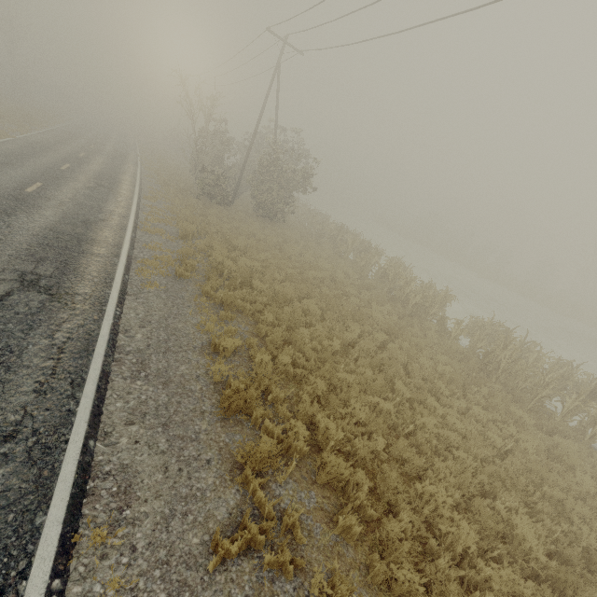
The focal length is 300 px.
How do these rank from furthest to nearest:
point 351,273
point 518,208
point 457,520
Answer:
point 518,208, point 351,273, point 457,520

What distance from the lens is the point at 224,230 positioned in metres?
16.5

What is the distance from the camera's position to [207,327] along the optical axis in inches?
316

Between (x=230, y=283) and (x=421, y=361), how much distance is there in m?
7.25

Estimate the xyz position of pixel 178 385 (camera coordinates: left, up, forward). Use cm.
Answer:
(243, -177, 605)

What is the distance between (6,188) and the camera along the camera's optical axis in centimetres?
1129

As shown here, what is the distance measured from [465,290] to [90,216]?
29.8 m

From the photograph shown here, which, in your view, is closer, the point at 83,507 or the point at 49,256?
the point at 83,507

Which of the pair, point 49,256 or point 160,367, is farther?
point 49,256

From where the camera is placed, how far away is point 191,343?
737 cm

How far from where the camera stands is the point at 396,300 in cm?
1591

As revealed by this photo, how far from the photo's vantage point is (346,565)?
427cm

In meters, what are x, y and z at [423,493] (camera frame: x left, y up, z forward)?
(-2.40, -3.77, 5.75)

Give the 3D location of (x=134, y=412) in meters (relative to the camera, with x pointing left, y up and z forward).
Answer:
(2.84, -1.98, 5.18)

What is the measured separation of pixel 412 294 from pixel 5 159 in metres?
20.9

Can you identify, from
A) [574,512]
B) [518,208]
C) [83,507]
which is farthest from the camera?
[518,208]

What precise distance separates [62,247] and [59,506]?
783 cm

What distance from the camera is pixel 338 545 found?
4.47 meters

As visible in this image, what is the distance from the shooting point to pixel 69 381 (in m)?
5.10

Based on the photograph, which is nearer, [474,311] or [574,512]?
[574,512]

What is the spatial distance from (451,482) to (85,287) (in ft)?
31.4
